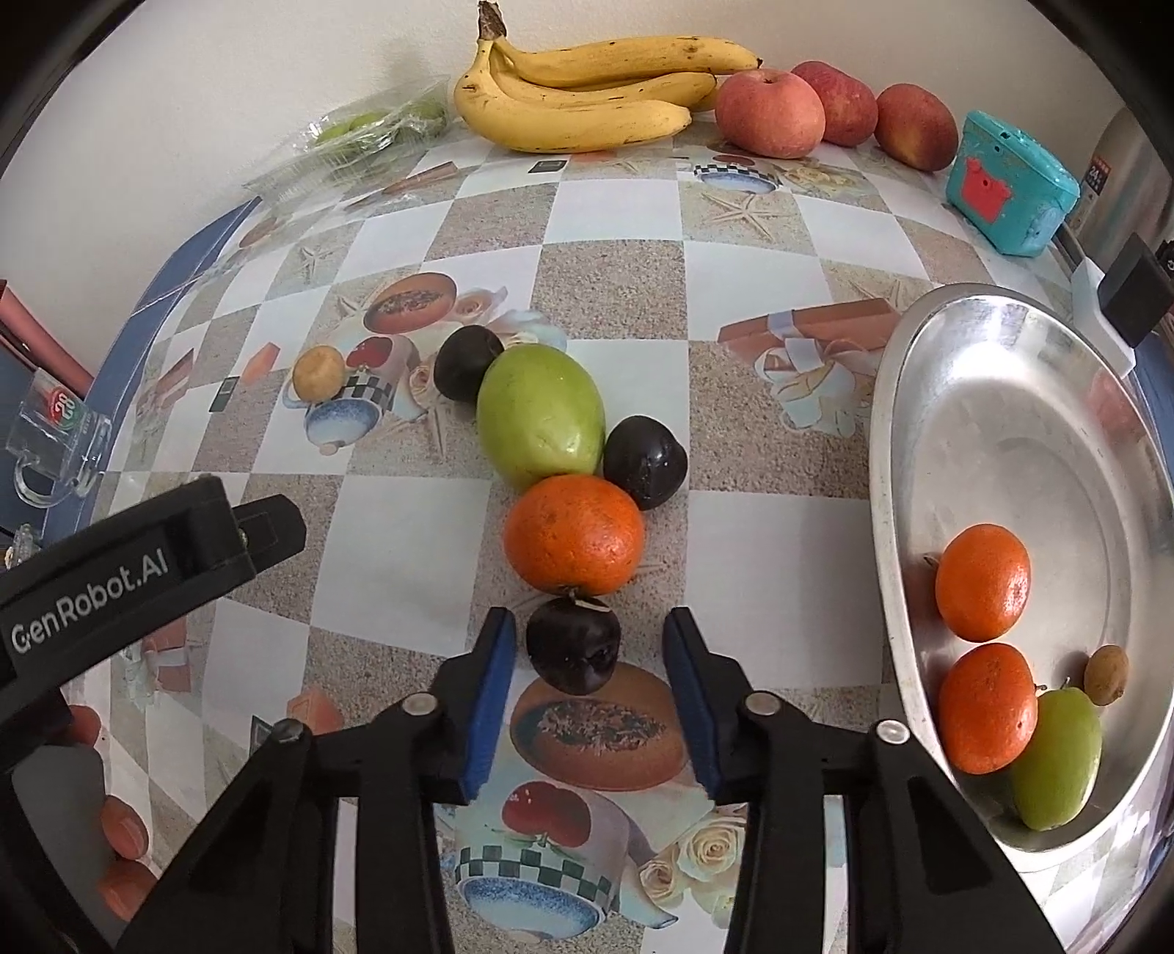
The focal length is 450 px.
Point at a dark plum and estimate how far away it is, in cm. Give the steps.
Location: (646, 461)
Opposite edges: (612, 431), (676, 489)
Size in the image = √((676 - 612)² + (489 - 431)²) = 86 px
Physical size ≈ 2.5 cm
Depth = focal length × physical size / size in the image = 450 × 2.5 / 86 = 13.1 cm
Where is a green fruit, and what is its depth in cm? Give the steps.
Location: (540, 409)
Opposite edges: (478, 428), (600, 398)
Size in the image = √((600 - 478)² + (428 - 398)²) = 126 px
Physical size ≈ 3.7 cm
Depth = focal length × physical size / size in the image = 450 × 3.7 / 126 = 13.2 cm
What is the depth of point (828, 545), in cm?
13.1
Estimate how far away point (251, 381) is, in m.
0.201
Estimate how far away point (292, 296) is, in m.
0.221
